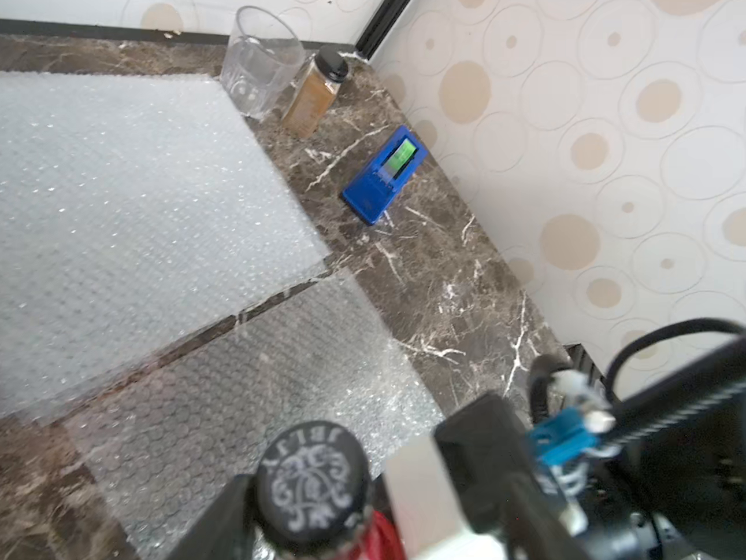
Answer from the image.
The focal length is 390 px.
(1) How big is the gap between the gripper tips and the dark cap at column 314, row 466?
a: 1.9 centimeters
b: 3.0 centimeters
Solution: a
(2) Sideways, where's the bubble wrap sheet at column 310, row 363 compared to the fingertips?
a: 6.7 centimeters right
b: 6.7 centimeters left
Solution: b
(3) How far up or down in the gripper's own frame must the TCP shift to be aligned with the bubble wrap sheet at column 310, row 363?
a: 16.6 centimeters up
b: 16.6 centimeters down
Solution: b
